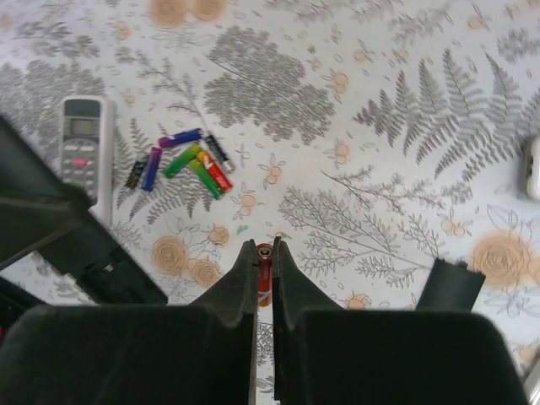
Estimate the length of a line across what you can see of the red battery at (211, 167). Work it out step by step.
Actual size ≈ 4.4 cm
Endpoints: (199, 151), (229, 190)
Apparent size = √((229 − 199)² + (190 − 151)²) = 49 px
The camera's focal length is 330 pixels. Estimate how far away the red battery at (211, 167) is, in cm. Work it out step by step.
Distance = focal length × actual size ÷ apparent size = 330 × 4.4 ÷ 49 = 29.6 cm
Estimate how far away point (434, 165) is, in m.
0.268
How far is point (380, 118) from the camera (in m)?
0.275
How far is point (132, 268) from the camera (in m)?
0.199
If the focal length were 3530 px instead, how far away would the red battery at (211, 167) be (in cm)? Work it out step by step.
Distance = focal length × actual size ÷ apparent size = 3530 × 4.4 ÷ 49 = 317.0 cm
